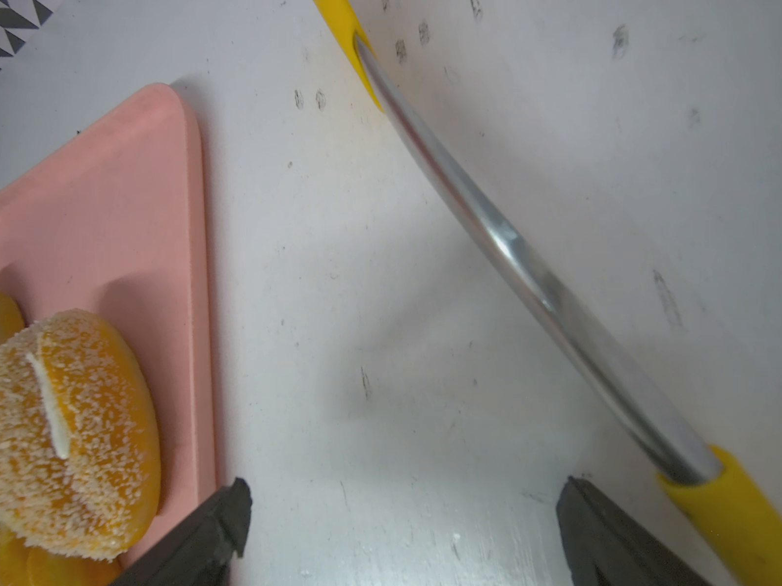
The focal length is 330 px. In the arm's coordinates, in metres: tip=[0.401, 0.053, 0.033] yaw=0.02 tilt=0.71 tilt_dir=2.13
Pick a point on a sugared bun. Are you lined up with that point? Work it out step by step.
Sugared bun: at (57, 433)
Going straight down, the gripper lands at: (414, 470)
Error right in the image ≈ -0.128 m
Error up in the image ≈ 0.009 m
Image right, in the arm's axes = (cos(yaw), sin(yaw)) = (cos(0.02), sin(0.02)) = (1.000, 0.020)
Image up, in the arm's axes = (-sin(yaw), cos(yaw)) = (-0.020, 1.000)
Move = error right · image right + error up · image up = -0.128 · (1.000, 0.020) + 0.009 · (-0.020, 1.000) = (-0.128, 0.006) m
Goal = tip + move = (0.401, 0.053) + (-0.128, 0.006) = (0.273, 0.059) m
Length of the move = √((-0.128)² + 0.006²) = 0.128 m
Lined up (within 0.02 m)? 0.128 ≥ 0.02, so no
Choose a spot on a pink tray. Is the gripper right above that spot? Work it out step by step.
Pink tray: at (88, 204)
Going straight down, the gripper lands at: (414, 470)
Error right in the image ≈ -0.219 m
Error up in the image ≈ 0.125 m
Image right, in the arm's axes = (cos(yaw), sin(yaw)) = (cos(0.02), sin(0.02)) = (1.000, 0.020)
Image up, in the arm's axes = (-sin(yaw), cos(yaw)) = (-0.020, 1.000)
Move = error right · image right + error up · image up = -0.219 · (1.000, 0.020) + 0.125 · (-0.020, 1.000) = (-0.222, 0.121) m
Goal = tip + move = (0.401, 0.053) + (-0.222, 0.121) = (0.179, 0.174) m
Length of the move = √((-0.222)² + 0.121²) = 0.253 m
Lined up (within 0.02 m)? 0.253 ≥ 0.02, so no
